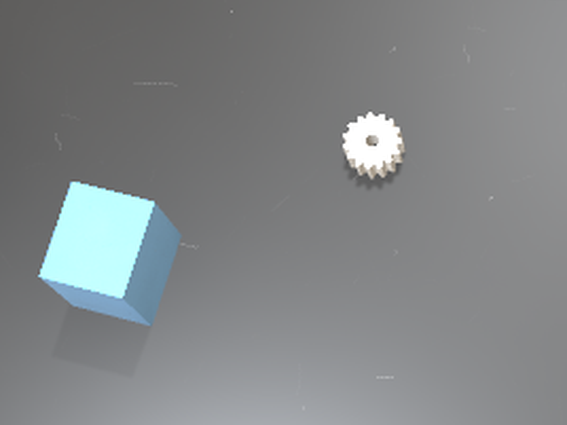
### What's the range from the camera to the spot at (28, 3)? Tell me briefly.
The spot at (28, 3) appears at a camera distance of 77.6 cm.

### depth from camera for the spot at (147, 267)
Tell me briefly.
The spot at (147, 267) lies at roughly 70.4 cm from the camera.

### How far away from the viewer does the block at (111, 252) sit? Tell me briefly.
In camera coordinates, the block at (111, 252) has a depth of 69.2 cm.

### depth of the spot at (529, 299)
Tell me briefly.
The range from the camera to the spot at (529, 299) is 70.5 cm.

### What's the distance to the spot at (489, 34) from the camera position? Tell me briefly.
The depth of the spot at (489, 34) is 73.8 cm.

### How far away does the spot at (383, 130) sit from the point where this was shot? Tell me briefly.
From where the picture was taken, the spot at (383, 130) is about 72.2 cm away.

